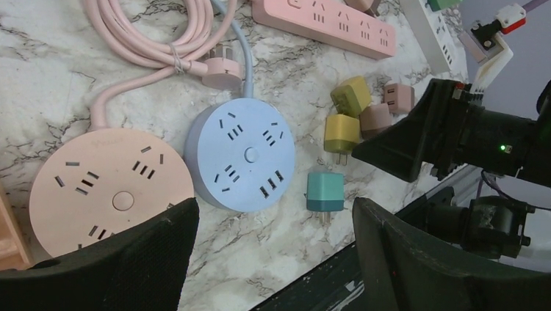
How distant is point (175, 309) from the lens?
11.7cm

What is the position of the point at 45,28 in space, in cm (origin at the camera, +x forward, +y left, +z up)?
(23.7, 16.4, 9.1)

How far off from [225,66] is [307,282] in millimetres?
264

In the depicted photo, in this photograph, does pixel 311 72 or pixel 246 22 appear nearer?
pixel 246 22

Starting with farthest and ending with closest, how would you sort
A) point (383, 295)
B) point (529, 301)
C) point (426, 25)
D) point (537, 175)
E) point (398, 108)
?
point (426, 25) > point (398, 108) > point (537, 175) > point (383, 295) > point (529, 301)

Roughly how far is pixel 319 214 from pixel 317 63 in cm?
18.9

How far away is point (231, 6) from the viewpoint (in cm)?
29.7

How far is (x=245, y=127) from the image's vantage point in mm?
300

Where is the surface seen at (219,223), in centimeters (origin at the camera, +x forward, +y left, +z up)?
(31.3, 5.5, -6.7)

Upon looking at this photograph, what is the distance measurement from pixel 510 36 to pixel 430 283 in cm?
76.4

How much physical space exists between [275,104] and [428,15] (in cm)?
33.8

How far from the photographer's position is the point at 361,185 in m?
0.444

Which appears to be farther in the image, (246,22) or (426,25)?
(426,25)

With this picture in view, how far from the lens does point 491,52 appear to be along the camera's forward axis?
0.935 ft

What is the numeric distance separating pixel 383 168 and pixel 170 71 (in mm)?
229

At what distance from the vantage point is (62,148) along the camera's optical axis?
0.215 m

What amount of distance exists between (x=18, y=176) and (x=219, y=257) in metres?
0.172

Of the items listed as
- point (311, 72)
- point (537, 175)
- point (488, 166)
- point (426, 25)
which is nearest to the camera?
point (537, 175)

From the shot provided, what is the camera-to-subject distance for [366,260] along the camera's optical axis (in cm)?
12.3

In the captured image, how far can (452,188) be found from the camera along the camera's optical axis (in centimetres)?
60.4

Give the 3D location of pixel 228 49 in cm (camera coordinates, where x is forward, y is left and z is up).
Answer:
(30.7, 4.4, 10.1)

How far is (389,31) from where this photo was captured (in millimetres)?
444
